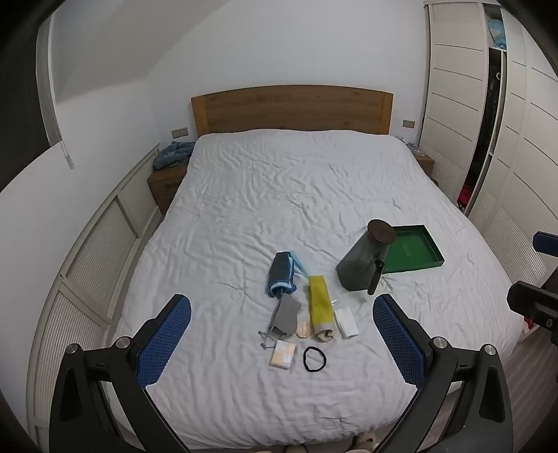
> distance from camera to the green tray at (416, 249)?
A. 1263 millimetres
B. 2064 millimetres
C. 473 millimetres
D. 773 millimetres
D. 773 millimetres
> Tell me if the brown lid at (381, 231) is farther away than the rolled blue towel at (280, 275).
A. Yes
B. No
B. No
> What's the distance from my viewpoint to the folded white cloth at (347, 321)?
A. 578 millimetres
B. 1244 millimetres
A. 578 millimetres
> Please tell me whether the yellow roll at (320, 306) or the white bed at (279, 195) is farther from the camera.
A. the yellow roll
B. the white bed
B. the white bed
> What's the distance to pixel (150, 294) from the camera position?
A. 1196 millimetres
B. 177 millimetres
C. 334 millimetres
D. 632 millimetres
D. 632 millimetres
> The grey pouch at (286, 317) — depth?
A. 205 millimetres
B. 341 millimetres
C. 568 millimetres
C. 568 millimetres
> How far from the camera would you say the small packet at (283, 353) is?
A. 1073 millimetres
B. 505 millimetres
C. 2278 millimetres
B. 505 millimetres
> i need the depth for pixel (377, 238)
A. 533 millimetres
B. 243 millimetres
A. 533 millimetres
